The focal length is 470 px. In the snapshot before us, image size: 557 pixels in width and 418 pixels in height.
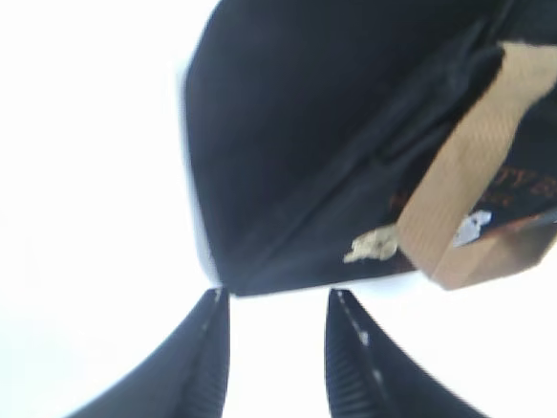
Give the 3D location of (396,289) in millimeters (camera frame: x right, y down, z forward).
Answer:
(70, 48, 282)

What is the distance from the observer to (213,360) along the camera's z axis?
0.094m

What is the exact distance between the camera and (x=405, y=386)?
7.6 centimetres

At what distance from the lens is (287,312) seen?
0.244 metres

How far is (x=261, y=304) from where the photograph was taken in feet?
0.789

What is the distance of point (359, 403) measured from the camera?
0.083 meters

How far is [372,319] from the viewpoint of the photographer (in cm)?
10.1

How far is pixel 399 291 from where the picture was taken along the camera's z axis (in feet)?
0.928

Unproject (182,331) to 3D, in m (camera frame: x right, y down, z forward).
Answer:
(-0.019, 0.024, 0.094)

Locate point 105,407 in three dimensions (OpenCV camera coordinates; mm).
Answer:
(-25, 29, 69)

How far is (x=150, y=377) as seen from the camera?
3.07 inches

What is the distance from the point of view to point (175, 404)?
0.229 ft
